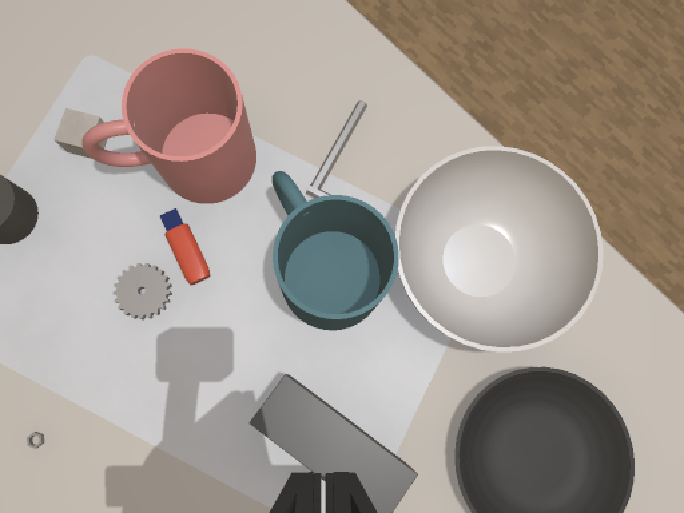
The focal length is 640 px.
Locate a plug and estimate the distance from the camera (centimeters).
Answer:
(185,247), 45.9 centimeters

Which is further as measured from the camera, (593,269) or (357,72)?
(357,72)

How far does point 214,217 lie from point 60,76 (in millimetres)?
163

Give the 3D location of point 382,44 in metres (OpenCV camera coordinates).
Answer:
(0.032, -0.168, 0.508)

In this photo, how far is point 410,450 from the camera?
0.451m

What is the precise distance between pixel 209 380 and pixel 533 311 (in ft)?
0.769

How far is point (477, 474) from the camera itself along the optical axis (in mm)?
440

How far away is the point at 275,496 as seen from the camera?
44.1 cm

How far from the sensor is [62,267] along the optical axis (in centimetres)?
46.5

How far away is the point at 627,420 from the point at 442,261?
0.174 metres

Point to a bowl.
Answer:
(498, 249)

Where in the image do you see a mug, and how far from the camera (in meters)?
(331,257), 0.470 meters

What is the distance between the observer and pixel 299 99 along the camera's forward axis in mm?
496

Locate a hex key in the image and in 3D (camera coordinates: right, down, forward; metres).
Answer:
[335,151], at (-0.005, -0.079, 0.482)

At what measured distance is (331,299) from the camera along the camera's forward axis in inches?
18.27

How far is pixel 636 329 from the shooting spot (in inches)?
18.63

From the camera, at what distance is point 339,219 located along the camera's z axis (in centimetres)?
43.7

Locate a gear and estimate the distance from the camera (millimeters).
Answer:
(134, 287), 456 millimeters

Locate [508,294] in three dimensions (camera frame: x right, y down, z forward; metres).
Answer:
(0.122, 0.028, 0.469)

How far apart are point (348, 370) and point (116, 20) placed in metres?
0.325

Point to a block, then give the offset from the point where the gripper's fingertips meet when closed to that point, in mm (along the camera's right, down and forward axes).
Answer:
[331, 442], offset (-3, 68, 275)

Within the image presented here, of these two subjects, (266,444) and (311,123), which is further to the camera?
(311,123)

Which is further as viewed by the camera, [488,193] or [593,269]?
[488,193]
